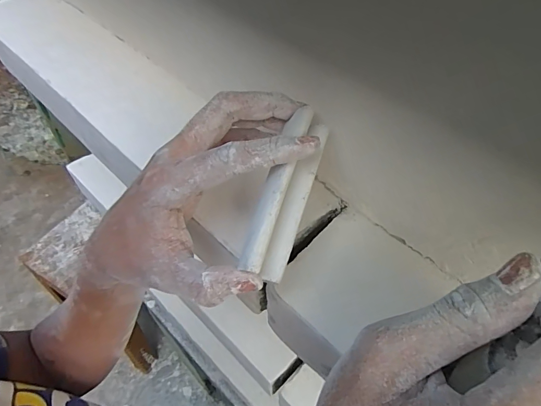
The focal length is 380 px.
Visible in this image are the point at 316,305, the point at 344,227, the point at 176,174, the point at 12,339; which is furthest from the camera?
the point at 12,339

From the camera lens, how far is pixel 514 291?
12.6cm

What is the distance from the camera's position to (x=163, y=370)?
155.6cm

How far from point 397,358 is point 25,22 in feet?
1.807

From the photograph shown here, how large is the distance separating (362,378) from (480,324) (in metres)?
0.047

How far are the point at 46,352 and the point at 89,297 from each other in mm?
134

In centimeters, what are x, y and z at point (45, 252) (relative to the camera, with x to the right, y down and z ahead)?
(-80.8, 17.9, 141.9)

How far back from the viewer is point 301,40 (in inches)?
8.97

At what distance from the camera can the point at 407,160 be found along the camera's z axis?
8.53 inches

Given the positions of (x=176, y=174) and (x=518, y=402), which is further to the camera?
(x=176, y=174)

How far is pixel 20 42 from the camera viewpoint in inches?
17.52

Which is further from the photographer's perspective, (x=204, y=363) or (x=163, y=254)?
(x=204, y=363)

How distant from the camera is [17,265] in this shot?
1905mm

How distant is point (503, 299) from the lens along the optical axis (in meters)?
0.127

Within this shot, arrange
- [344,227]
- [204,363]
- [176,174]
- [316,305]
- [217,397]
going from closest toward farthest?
[176,174] → [316,305] → [344,227] → [204,363] → [217,397]

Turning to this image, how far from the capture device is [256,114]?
0.756ft

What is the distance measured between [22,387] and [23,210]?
220.3 centimetres

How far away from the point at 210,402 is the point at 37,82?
1358mm

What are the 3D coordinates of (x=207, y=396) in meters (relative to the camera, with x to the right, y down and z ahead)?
(-0.236, 0.733, 1.453)

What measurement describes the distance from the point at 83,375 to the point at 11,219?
6.876 feet

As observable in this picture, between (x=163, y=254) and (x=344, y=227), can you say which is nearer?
(x=163, y=254)

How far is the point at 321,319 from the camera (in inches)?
9.01

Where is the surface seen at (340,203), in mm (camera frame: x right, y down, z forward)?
(53, 0, 282)
